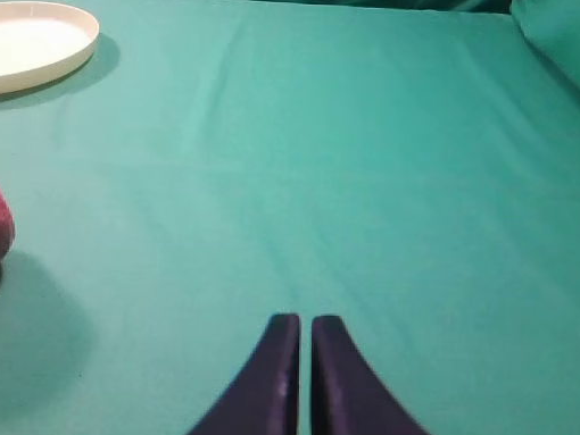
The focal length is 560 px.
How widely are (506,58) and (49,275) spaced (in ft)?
1.486

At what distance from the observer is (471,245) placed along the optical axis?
337mm

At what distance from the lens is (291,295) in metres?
0.306

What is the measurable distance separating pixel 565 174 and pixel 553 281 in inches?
4.49

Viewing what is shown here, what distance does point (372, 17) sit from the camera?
0.624 meters

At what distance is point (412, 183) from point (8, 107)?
0.327 metres

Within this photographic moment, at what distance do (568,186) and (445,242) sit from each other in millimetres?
112

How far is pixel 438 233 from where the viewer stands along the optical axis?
346 millimetres

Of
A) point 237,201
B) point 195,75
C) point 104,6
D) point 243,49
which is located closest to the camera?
point 237,201

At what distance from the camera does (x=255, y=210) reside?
0.361 m

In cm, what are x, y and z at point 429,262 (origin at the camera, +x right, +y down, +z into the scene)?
(8.1, 2.6, 32.6)

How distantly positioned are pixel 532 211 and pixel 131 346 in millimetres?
258

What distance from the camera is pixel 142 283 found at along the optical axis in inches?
12.30

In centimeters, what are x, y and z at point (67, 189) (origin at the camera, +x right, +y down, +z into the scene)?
(-14.7, -1.9, 37.7)

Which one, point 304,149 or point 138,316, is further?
point 304,149

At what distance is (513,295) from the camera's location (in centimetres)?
30.7

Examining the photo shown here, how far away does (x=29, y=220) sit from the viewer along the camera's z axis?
13.87 inches

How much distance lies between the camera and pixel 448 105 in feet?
1.542

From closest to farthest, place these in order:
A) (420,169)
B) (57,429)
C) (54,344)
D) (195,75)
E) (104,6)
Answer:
(57,429)
(54,344)
(420,169)
(195,75)
(104,6)

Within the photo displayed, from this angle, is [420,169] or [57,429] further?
[420,169]

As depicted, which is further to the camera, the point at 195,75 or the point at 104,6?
the point at 104,6

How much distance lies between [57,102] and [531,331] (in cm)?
39.2

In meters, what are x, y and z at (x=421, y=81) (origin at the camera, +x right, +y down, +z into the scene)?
(0.119, -0.124, 0.505)
